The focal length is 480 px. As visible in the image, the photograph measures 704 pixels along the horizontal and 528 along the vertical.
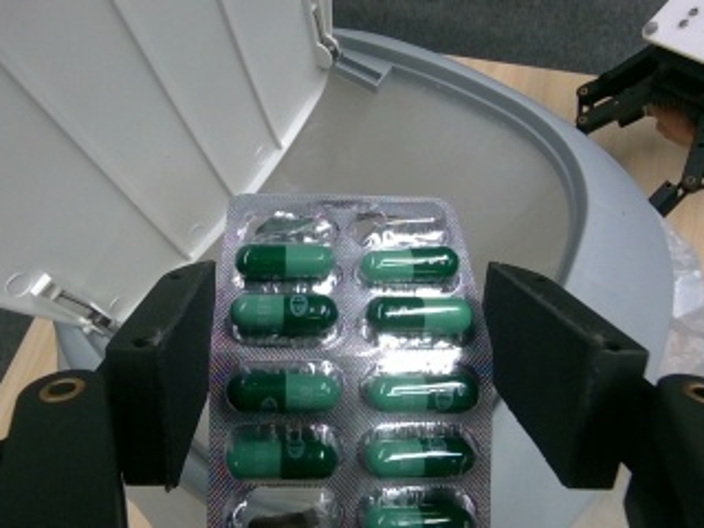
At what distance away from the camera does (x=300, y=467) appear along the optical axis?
7.5 centimetres

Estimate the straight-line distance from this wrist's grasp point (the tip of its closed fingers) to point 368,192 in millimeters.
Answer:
141

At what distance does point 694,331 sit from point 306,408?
6.12 inches

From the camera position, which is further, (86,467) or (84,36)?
(84,36)

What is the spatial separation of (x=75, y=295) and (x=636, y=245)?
0.190 metres

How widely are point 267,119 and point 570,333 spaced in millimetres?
161

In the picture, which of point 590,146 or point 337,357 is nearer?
point 337,357

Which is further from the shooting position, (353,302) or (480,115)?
(480,115)

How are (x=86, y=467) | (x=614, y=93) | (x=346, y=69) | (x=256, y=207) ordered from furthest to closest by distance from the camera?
(x=614, y=93) > (x=346, y=69) > (x=256, y=207) > (x=86, y=467)

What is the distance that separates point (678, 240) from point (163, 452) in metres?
0.184

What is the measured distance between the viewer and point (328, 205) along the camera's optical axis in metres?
0.098

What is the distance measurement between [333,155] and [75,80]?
0.440 ft

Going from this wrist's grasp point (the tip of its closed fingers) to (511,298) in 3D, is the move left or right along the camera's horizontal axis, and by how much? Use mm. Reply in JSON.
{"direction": "right", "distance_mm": 29}

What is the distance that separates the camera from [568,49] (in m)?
1.426

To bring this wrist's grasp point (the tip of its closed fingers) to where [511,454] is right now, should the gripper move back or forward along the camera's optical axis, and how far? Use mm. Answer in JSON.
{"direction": "forward", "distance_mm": 28}

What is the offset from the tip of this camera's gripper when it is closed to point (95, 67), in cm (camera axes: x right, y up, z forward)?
(-7.1, 6.1, 1.2)

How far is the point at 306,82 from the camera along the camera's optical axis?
0.211 meters

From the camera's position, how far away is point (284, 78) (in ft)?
0.649

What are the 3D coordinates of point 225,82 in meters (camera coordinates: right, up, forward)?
(-0.047, 0.067, 0.172)

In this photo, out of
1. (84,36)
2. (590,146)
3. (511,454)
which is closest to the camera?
(84,36)

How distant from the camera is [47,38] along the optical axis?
111mm

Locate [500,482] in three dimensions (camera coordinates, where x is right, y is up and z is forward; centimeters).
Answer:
(4.1, -6.2, 13.8)

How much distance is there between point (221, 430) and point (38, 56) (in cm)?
10.3

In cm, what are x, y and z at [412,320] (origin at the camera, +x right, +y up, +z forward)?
(1.0, -0.9, 8.1)

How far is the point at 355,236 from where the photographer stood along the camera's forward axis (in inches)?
3.70

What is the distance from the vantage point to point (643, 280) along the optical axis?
16.5 centimetres

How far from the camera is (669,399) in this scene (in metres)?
0.065
